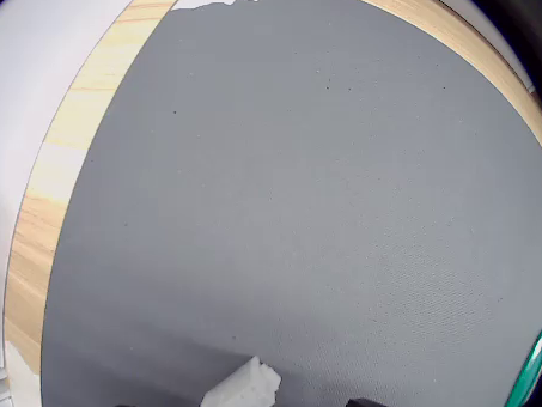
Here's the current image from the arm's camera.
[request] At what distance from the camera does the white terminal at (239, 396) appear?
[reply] About 8.3 centimeters.
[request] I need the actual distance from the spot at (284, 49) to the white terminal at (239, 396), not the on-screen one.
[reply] About 13.2 centimeters.
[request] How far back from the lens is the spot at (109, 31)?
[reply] About 13.4 centimeters.
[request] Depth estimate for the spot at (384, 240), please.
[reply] About 11.5 centimeters.
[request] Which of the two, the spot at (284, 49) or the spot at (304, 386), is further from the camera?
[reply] The spot at (284, 49).
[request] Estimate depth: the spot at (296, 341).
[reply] About 10.8 centimeters.
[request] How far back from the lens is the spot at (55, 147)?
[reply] About 12.2 centimeters.
